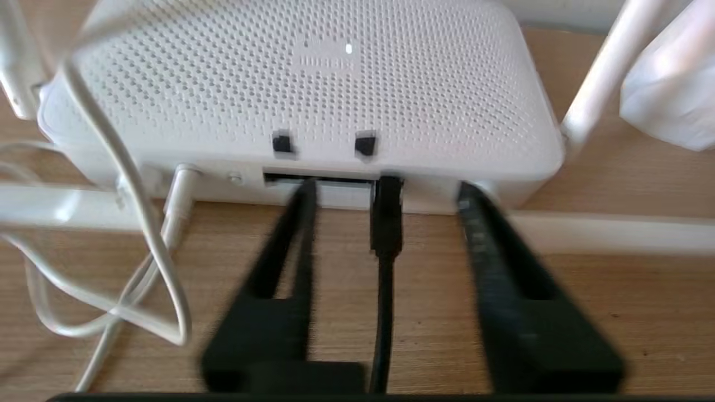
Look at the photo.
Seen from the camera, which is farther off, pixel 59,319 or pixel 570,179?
I'd go with pixel 570,179.

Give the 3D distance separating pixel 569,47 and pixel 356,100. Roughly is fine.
The distance is about 20 centimetres.

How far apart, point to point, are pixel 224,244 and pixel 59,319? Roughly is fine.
Estimated: 6 centimetres.

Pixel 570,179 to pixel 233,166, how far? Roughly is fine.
Roughly 17 centimetres in a straight line.

